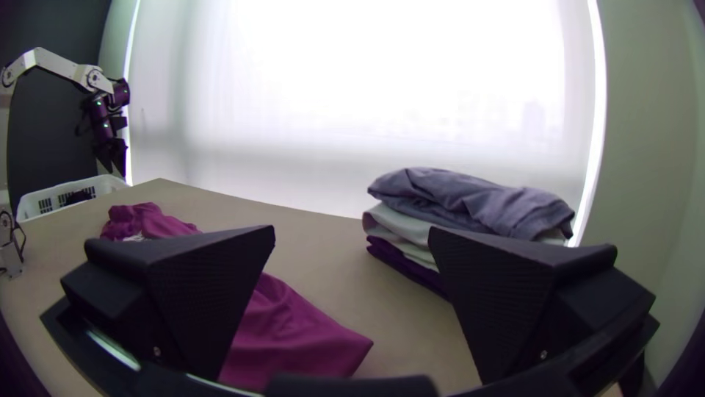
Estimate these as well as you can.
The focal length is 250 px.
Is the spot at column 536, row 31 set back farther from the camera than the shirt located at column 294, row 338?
Yes.
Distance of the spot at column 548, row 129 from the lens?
The depth is 50.9 centimeters.
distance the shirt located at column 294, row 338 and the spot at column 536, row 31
It comes to 80.1 centimeters.
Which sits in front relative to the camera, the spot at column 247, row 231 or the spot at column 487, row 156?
The spot at column 247, row 231, I think.
